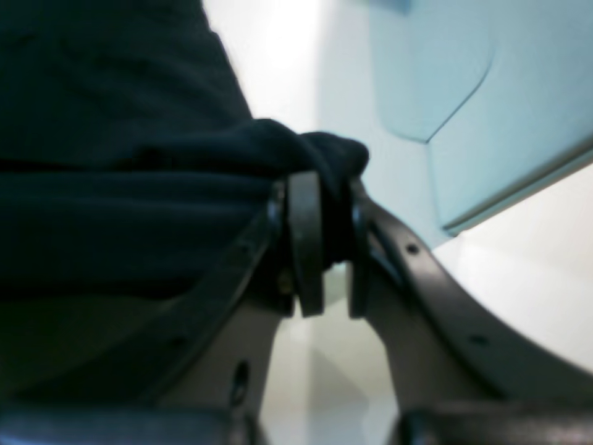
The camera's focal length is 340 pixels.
The distance between the camera and the surface at [584, 186] comes out to 42.4cm.
The camera is separated from the surface at [335, 398] by 23.6cm.
Along the camera's viewing axis, the surface at [335, 107] is 34.6cm out.
The surface at [383, 81] and the surface at [335, 398] sit about 32.9cm from each other.
The surface at [583, 257] appears at a camera distance of 36.5cm.
As the crow flies, the surface at [335, 107] to the surface at [562, 311] is 31.6cm.
The surface at [562, 311] lies at roughly 32.4cm from the camera.
Measured point to point, the surface at [584, 186] and the surface at [522, 250] are 18.7cm apart.
